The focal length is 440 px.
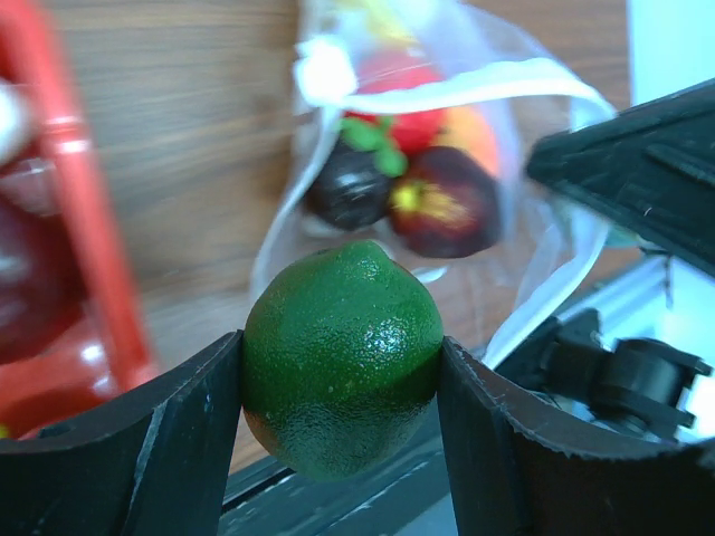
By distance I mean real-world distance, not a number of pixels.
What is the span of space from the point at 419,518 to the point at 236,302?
0.931 ft

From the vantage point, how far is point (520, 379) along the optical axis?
18.58 inches

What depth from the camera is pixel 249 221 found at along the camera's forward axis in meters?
0.305

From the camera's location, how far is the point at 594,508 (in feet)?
0.173

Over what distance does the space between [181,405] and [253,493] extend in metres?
0.281

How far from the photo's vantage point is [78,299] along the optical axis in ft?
0.682

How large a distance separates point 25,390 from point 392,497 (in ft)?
0.991

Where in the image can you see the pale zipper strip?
(469, 84)

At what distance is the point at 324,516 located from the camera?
1.187 ft

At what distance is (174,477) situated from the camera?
87 mm

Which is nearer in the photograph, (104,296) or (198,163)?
(104,296)

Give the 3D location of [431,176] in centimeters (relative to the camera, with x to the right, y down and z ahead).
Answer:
(4.3, -6.1, 27.9)

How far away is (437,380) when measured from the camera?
135 millimetres

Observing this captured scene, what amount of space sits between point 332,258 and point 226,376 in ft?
0.149

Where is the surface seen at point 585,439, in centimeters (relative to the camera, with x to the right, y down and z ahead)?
(3.3, 2.5, 6.4)

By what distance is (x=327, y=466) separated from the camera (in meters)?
0.123

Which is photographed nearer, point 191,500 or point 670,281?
point 191,500

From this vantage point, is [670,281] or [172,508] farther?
[670,281]
